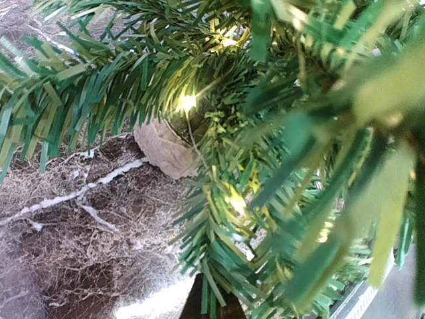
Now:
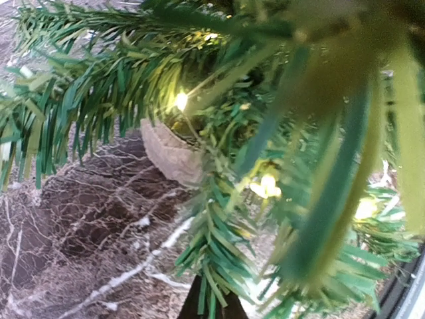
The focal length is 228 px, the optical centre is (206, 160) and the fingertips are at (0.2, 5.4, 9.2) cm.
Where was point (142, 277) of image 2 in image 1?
[72, 205]
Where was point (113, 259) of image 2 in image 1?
[51, 181]
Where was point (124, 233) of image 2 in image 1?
[68, 160]
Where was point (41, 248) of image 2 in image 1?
out of view
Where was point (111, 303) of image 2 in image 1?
[38, 223]
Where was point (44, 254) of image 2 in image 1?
out of view
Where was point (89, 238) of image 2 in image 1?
[36, 156]
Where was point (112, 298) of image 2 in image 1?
[40, 218]
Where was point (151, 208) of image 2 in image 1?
[99, 143]
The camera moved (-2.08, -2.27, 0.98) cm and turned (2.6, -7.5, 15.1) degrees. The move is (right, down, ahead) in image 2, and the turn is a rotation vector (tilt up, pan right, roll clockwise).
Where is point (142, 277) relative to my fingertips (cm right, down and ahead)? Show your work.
Same point in image 1: (72, 205)
Lens distortion: too large to triangulate
Estimated depth ≈ 14.9 cm
Right of the camera ≈ -4.8 cm
Down from the camera ≈ 8.6 cm
From the fingertips = (right, down, depth) - fingertips = (-4.8, 8.6, 14.9) - (0.2, 5.4, 9.2) = (-5.0, 3.2, 5.7) cm
If I closed now, would that point be between the fingertips? no
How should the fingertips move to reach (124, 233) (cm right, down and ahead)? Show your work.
Same point in image 1: (68, 160)
Lens distortion: significant, but it mostly cancels in the depth
With the camera's turn undone = (68, 160) rotated by (-2.6, 7.5, -15.1) degrees = (111, 200)
Parallax in y = 200 - 233 = -33 px
Pixels from centre = 200 - 160 = 40 px
Depth = (focal length · move down - pixels from centre · move ahead) / parallax = (228 · (-2.27) - 40 · 0.98) / (-33) = (-517.56 - 39.2) / (-33) = -556.76 / (-33) = 16.9 cm
Right of the camera ≈ -6.6 cm
Down from the camera ≈ 5.9 cm
From the fingertips = (right, down, depth) - fingertips = (-6.6, 5.9, 16.9) - (0.2, 5.4, 9.2) = (-6.8, 0.5, 7.7) cm
If I closed now, would that point be between the fingertips? no
